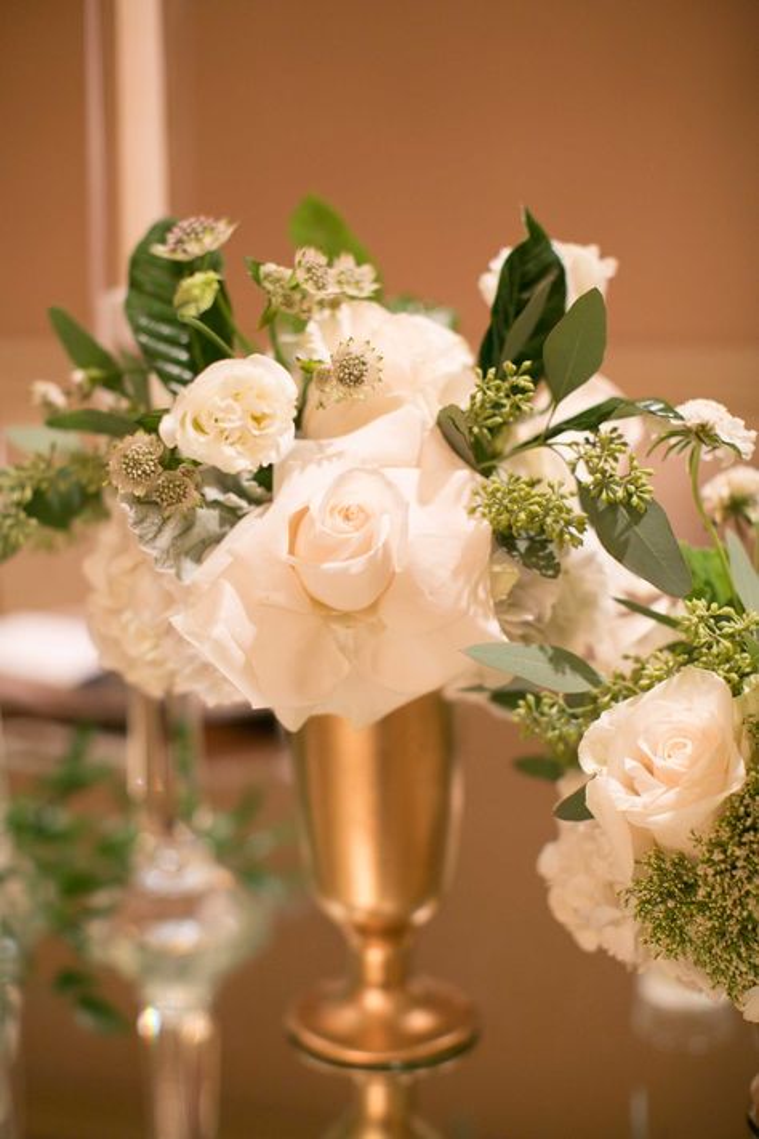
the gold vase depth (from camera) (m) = 0.872
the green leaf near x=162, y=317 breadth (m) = 0.045
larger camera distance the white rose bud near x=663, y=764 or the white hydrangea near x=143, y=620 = white hydrangea
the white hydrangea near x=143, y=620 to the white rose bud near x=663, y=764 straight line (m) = 0.251
